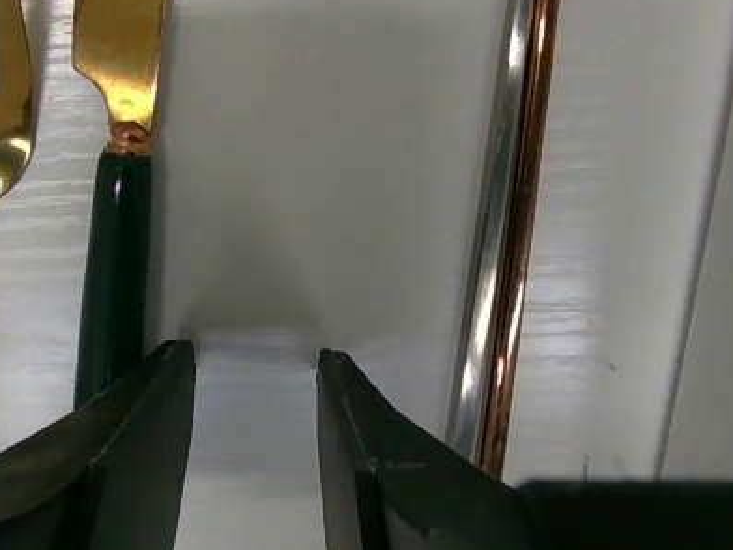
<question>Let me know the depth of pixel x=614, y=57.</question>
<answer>That's 5 inches.</answer>
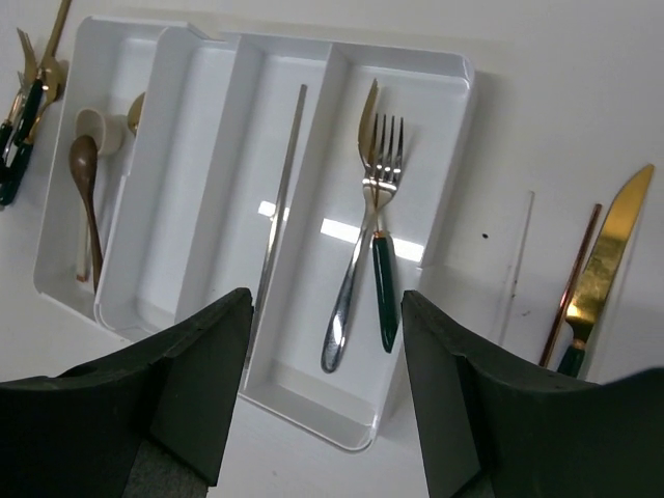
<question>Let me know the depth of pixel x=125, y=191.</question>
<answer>That's 14 inches.</answer>
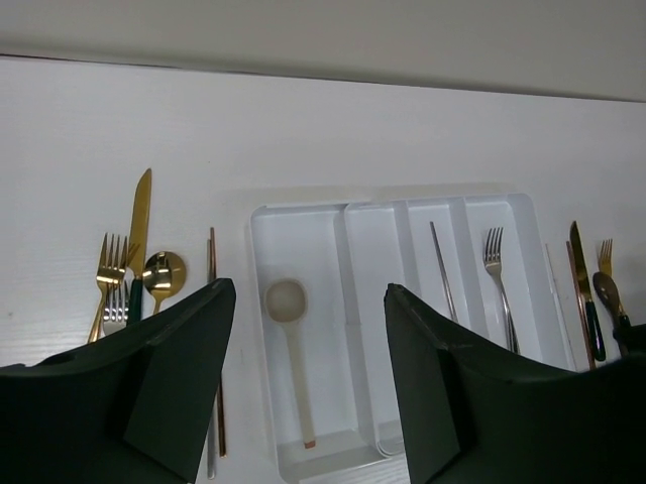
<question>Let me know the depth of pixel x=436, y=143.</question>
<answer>That's 21 inches.</answer>
